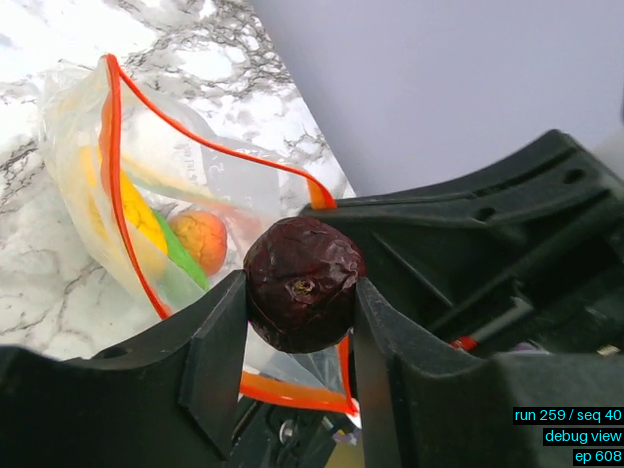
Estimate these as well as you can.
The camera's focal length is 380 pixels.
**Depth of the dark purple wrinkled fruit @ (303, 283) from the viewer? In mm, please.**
130 mm

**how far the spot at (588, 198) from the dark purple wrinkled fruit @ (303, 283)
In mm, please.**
103 mm

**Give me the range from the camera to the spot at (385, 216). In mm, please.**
162 mm

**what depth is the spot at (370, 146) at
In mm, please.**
637 mm

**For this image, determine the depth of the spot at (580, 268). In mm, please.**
144 mm

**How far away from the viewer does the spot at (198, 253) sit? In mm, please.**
345 mm

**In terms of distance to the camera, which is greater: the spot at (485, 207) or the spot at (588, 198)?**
the spot at (485, 207)

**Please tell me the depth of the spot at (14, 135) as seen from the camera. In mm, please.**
311 mm

